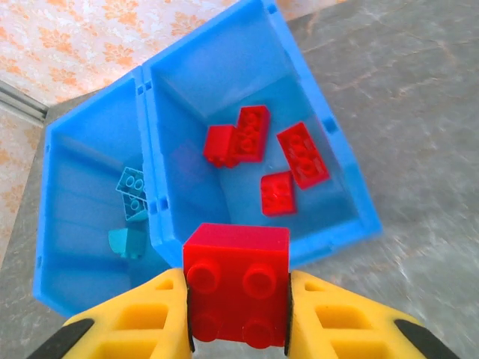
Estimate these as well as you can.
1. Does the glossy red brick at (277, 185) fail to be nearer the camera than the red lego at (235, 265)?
Yes.
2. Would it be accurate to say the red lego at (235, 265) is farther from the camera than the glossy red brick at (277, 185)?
No.
